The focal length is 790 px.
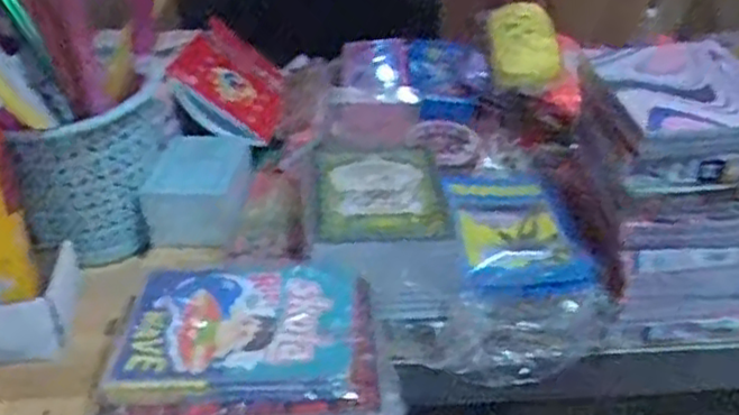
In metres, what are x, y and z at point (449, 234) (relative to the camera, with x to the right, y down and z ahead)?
(0.085, 0.029, 0.831)

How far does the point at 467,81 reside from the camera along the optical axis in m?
1.092

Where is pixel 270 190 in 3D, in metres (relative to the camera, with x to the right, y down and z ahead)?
(-0.124, -0.022, 0.977)

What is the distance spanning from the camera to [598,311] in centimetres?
85.3

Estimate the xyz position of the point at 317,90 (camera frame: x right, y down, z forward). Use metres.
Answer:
(-0.088, -0.199, 1.330)

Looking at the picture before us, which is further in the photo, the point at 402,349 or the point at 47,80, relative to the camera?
the point at 47,80

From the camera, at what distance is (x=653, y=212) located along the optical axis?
80.8cm

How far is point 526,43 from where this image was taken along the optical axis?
3.305 feet

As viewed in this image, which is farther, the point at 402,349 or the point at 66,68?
the point at 66,68

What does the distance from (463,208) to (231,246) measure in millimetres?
290

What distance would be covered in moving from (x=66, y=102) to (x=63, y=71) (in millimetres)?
42

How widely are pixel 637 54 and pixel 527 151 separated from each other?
8.06 inches

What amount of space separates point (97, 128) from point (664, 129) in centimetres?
62.3

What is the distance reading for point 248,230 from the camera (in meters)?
0.970

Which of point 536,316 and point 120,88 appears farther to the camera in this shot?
point 120,88

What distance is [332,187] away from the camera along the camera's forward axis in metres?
0.890

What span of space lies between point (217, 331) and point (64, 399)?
23.1cm

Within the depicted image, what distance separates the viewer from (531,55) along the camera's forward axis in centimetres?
100.3

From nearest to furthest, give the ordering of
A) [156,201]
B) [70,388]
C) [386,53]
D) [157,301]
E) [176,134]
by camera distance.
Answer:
1. [157,301]
2. [70,388]
3. [156,201]
4. [176,134]
5. [386,53]

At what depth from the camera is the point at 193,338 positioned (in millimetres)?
731

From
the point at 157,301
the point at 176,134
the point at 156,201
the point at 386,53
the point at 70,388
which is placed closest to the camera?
the point at 157,301

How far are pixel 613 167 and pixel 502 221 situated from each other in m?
0.166

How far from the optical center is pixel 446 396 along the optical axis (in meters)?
0.884
